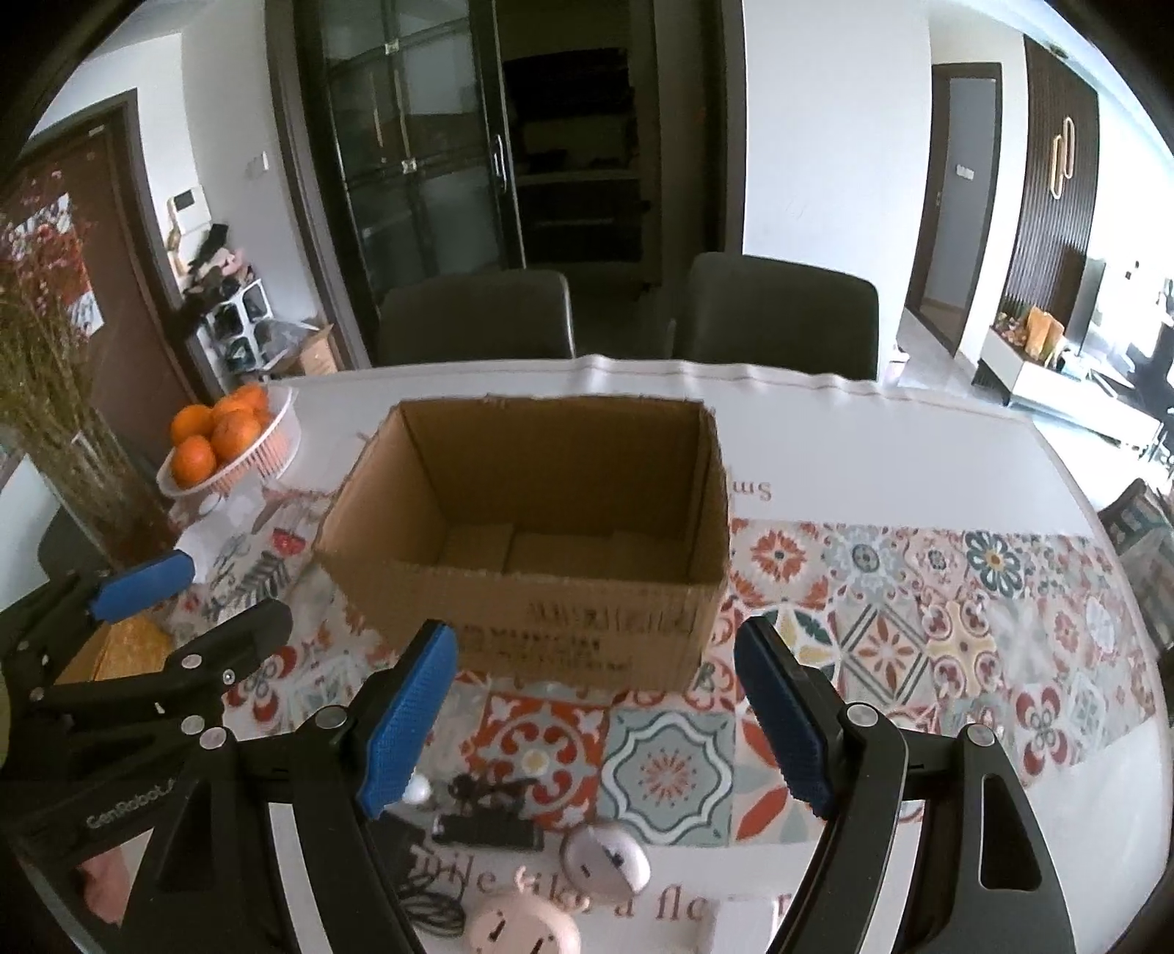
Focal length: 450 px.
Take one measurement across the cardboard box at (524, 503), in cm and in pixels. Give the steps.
Real span ≈ 19.4 cm
Endpoints: (513, 675), (532, 398)
Span in pixels = √((532 - 513)² + (675 - 398)²) = 278 px
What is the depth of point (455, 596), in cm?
22.7
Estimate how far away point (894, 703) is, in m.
0.274
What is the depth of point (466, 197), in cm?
123.9
